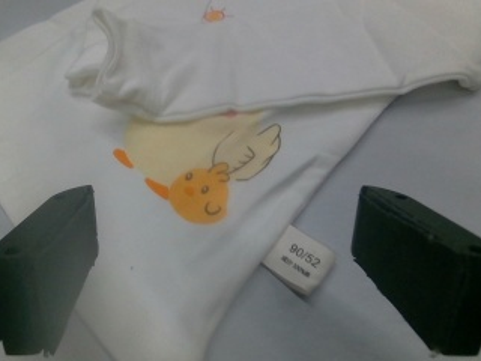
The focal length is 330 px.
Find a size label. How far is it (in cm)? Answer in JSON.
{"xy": [298, 265], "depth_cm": 13.5}
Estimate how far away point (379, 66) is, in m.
0.192
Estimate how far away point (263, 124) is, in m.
0.181
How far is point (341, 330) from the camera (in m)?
0.122
